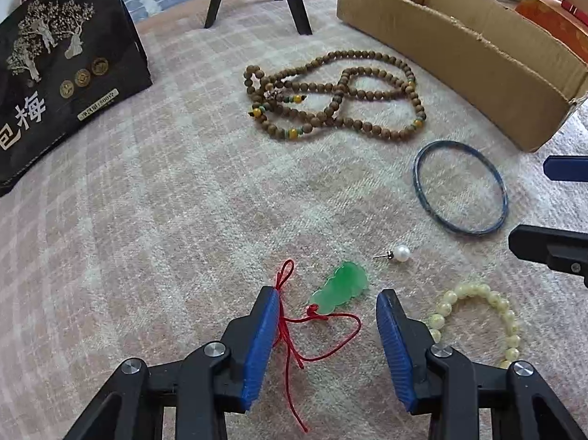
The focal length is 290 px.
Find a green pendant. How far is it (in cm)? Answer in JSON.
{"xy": [348, 283], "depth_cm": 13.6}
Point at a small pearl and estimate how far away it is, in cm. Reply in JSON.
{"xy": [402, 253], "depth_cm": 14.0}
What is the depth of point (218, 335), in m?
0.123
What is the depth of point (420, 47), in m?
0.205
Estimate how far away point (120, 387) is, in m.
0.053
